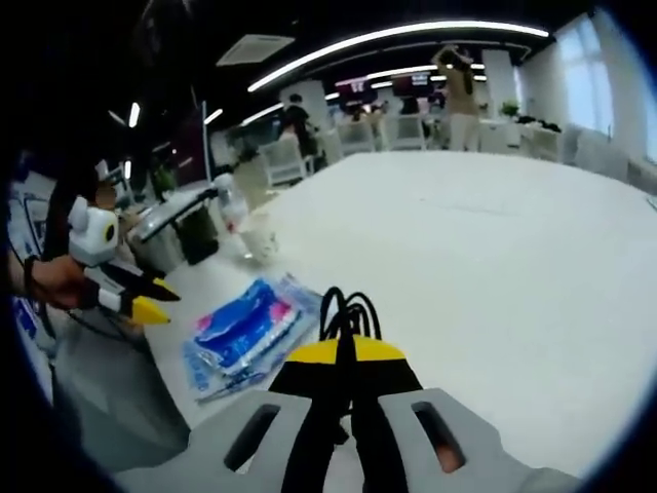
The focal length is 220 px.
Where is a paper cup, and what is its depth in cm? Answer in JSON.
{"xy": [257, 233], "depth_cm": 35.1}
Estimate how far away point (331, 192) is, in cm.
65.7
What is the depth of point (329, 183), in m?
0.756
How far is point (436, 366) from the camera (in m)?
0.170
